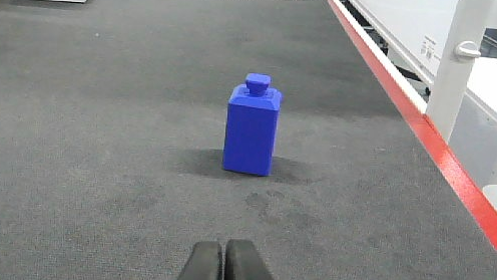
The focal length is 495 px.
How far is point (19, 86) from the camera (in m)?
0.623
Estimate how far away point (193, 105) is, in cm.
62.2
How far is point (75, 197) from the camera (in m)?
0.421
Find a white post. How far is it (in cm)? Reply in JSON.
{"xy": [466, 29], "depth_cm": 60.1}
